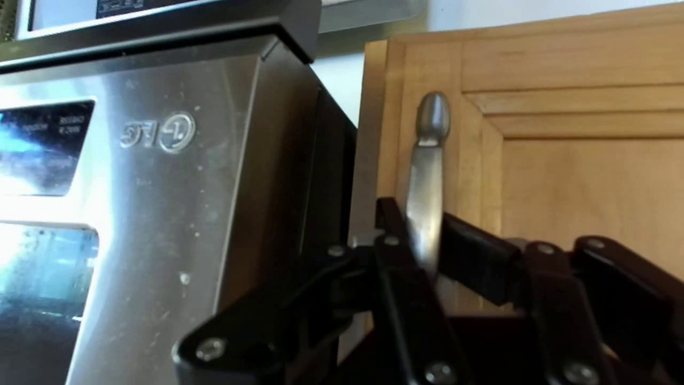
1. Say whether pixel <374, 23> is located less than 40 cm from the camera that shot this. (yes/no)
No.
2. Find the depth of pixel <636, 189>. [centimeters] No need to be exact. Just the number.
19
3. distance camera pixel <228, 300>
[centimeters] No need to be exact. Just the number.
14
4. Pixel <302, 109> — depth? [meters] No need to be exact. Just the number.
0.19
